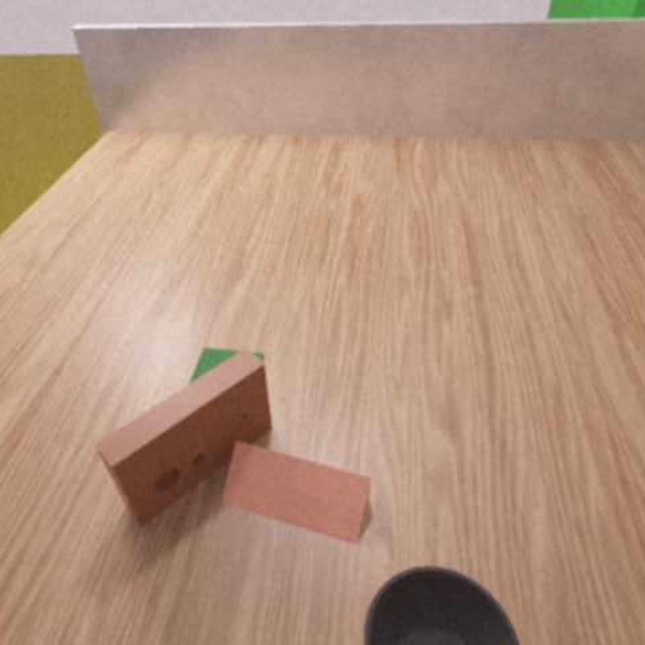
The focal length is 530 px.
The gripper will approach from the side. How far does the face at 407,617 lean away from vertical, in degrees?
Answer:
48
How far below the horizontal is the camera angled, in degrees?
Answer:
42
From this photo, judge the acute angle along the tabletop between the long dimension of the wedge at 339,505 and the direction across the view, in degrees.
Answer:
17
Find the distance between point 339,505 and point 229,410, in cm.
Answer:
11.4
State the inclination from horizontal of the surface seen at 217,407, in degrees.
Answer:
90
